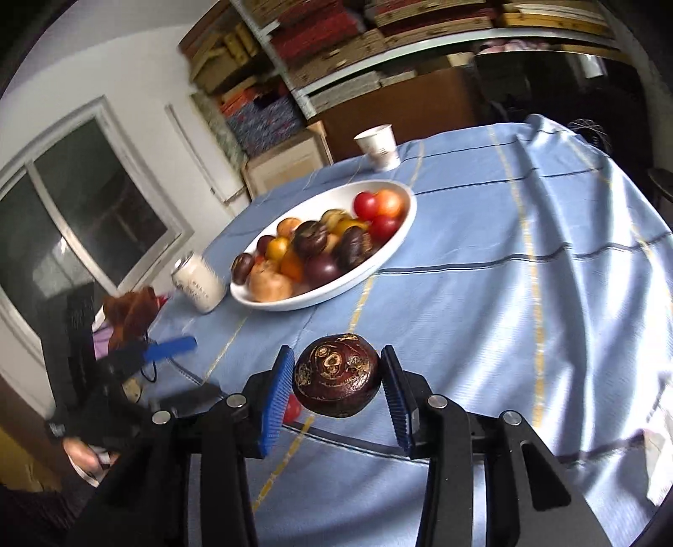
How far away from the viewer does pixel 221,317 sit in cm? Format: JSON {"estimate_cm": 35.2}
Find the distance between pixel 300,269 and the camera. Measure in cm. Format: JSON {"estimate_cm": 27.4}
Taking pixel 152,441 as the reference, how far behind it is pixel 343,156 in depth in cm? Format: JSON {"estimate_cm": 125.0}
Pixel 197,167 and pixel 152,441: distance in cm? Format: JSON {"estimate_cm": 172.7}
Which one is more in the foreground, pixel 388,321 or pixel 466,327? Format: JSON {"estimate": "pixel 466,327"}
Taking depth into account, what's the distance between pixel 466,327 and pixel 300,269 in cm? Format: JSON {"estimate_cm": 17.4}
